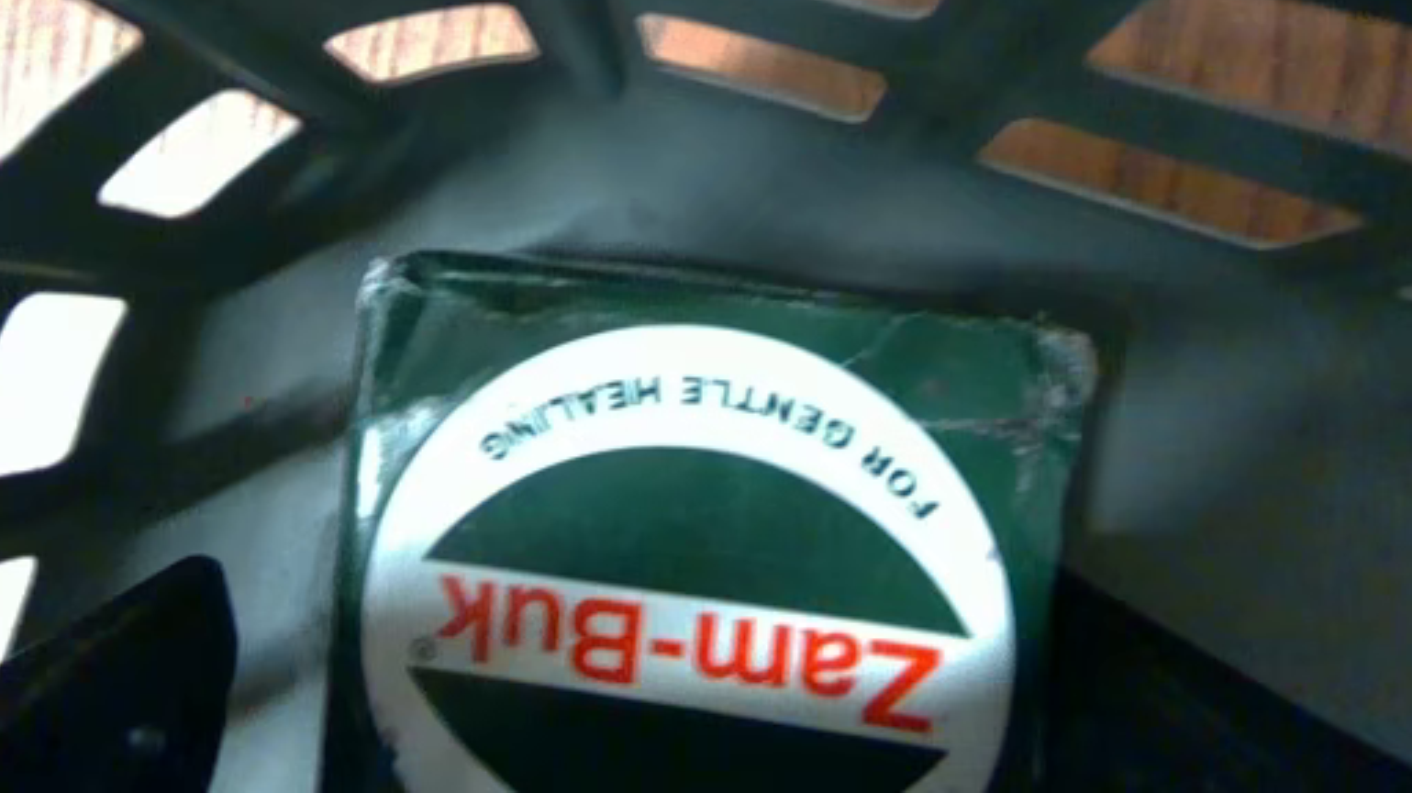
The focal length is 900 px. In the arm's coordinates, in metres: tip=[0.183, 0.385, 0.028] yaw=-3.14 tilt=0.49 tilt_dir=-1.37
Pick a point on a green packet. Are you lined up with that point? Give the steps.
Green packet: pixel (711, 477)
Spot straight below the gripper: (595, 616)
Error right in the picture ~ 0.011 m
Error up in the picture ~ 0.018 m
Picture right, in the arm's axes = (cos(yaw), sin(yaw)) = (cos(-3.14), sin(-3.14)) = (-1.000, -0.002)
Picture up, in the arm's axes = (-sin(yaw), cos(yaw)) = (0.002, -1.000)
Move = error right * picture right + error up * picture up = 0.011 * (-1.000, -0.002) + 0.018 * (0.002, -1.000) = (-0.011, -0.018) m
Goal = tip + move = (0.183, 0.385) + (-0.011, -0.018) = (0.172, 0.367) m
Distance to move = sqrt((-0.011)**2 + (-0.018)**2) = 0.021 m
Lined up (within 0.02 m)? 0.021 >= 0.02, so no
